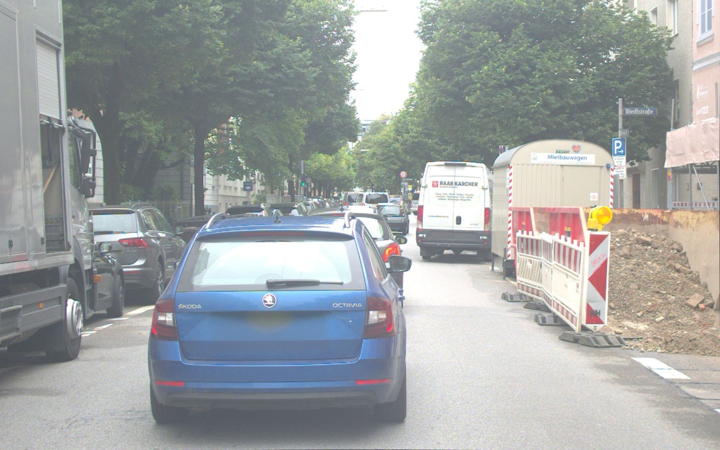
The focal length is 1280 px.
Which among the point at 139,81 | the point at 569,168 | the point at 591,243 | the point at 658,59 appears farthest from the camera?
the point at 658,59

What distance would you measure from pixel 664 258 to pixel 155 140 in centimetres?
4196

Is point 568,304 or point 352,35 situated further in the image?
point 352,35

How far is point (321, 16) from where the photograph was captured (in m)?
36.3

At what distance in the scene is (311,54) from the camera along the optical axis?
35.6 m

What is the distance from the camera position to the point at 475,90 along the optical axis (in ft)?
132

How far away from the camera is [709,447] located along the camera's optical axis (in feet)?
27.5

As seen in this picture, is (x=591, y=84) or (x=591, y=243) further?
(x=591, y=84)

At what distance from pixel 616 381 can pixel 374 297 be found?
436 cm

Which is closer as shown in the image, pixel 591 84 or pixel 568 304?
pixel 568 304

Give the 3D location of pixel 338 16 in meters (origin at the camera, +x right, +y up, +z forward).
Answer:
(-0.55, 5.73, 36.34)

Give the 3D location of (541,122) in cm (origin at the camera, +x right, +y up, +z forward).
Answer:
(545, 290, 3808)

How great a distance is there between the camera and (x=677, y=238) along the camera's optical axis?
18.5 metres

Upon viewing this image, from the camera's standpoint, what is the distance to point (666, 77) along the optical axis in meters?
43.0

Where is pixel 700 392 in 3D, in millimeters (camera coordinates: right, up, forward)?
(2931, -1461, 10975)

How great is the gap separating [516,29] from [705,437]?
3327cm

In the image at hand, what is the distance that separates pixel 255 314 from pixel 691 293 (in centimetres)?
946

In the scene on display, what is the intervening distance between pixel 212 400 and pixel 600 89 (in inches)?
1276

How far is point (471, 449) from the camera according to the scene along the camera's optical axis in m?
8.18

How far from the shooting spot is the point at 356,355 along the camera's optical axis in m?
7.85

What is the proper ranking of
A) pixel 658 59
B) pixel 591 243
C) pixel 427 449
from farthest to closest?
pixel 658 59
pixel 591 243
pixel 427 449

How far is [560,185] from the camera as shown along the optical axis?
86.0 ft

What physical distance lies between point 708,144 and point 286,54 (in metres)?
11.7
